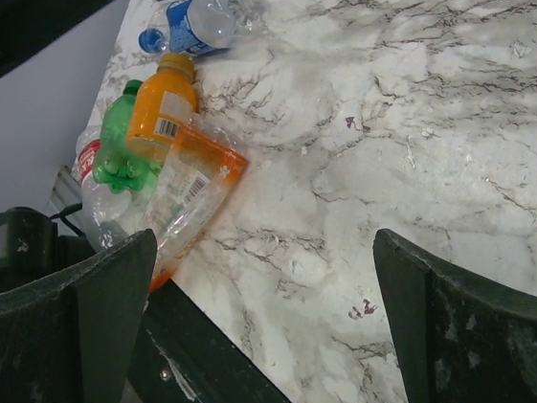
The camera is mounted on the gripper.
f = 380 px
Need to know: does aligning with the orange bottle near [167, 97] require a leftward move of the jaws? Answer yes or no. Yes
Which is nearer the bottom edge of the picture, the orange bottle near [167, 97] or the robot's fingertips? The robot's fingertips are nearer the bottom of the picture than the orange bottle near [167, 97].
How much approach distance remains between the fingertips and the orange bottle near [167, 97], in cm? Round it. 24 cm in the pointing direction.
